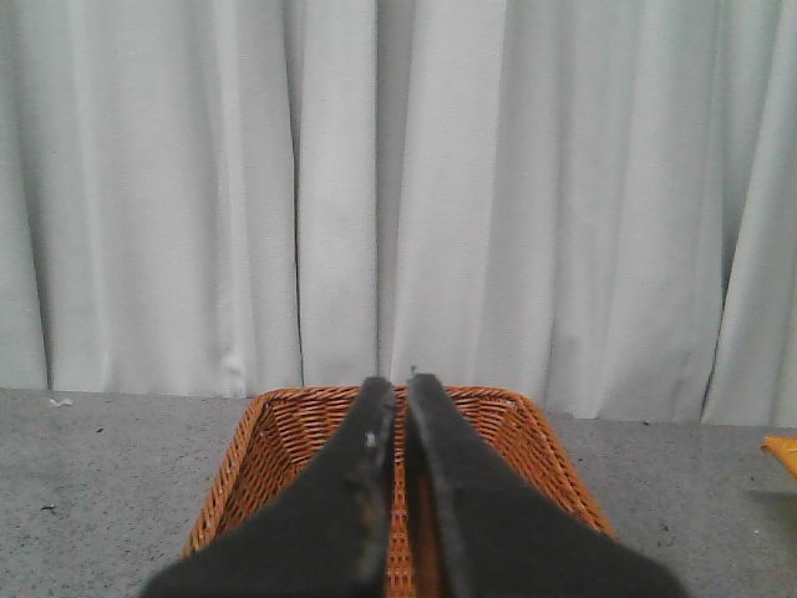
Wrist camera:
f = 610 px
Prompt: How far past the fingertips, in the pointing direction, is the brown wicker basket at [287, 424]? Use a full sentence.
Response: The forward distance from the fingertips along the tool axis to the brown wicker basket at [287, 424] is 352 mm.

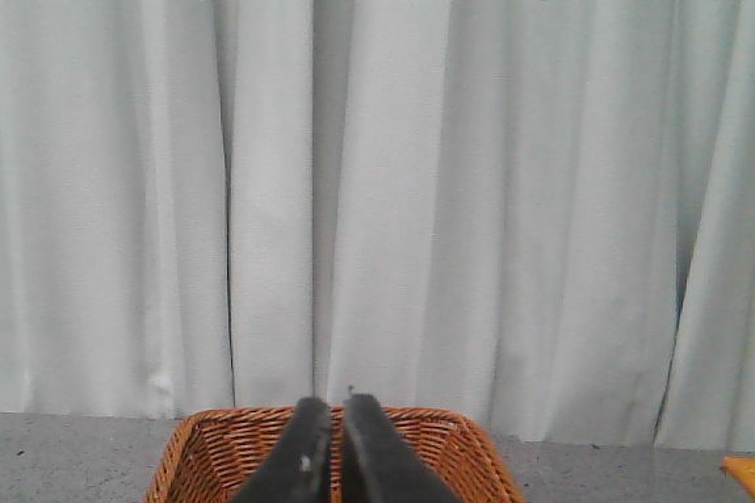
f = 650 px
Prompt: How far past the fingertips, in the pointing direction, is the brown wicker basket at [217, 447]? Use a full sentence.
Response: The forward distance from the fingertips along the tool axis to the brown wicker basket at [217, 447] is 353 mm.

